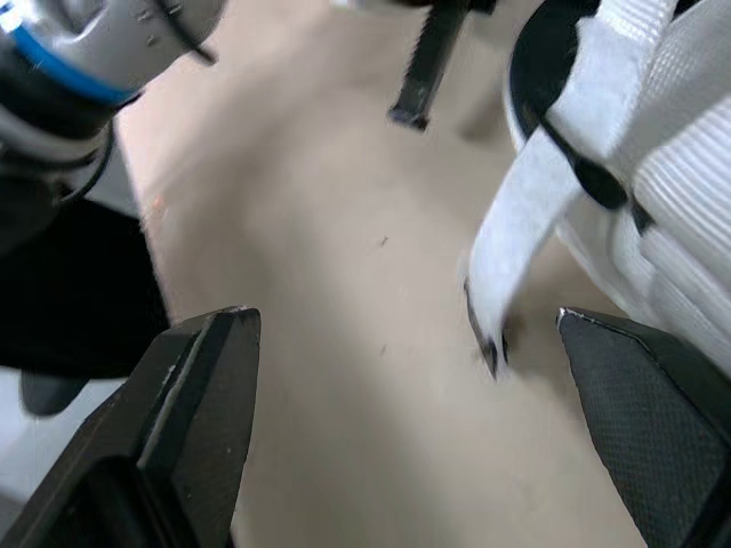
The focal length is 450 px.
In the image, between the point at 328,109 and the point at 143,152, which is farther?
the point at 143,152

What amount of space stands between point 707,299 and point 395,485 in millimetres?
96

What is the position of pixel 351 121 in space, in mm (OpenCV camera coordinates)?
(-7, -69, 197)

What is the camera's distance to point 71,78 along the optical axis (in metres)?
0.173

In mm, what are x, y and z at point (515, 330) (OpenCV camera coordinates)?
(43, 15, 127)

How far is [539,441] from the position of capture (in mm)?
116

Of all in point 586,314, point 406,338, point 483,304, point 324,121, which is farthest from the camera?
point 324,121

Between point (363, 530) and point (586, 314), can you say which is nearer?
point (586, 314)

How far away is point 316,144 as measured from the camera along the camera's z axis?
205 mm

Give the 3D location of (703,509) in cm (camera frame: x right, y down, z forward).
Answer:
(4.6, 3.2, 6.0)

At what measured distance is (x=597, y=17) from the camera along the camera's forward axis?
74 mm

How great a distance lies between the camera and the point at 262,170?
0.722 feet

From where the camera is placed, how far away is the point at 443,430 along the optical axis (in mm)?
131

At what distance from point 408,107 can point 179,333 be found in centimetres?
10.3

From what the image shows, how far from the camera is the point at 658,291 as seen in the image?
0.297 ft

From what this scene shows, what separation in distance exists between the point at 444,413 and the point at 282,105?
17.5 centimetres

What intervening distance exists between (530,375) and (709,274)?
2.28 inches

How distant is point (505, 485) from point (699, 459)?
0.065 meters

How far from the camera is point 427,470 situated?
130mm

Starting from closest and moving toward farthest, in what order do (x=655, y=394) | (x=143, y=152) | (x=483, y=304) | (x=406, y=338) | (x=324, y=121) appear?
(x=655, y=394), (x=483, y=304), (x=406, y=338), (x=324, y=121), (x=143, y=152)

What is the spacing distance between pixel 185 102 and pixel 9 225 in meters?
0.127

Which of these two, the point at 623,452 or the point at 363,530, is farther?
the point at 363,530

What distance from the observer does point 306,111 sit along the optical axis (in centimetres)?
21.7
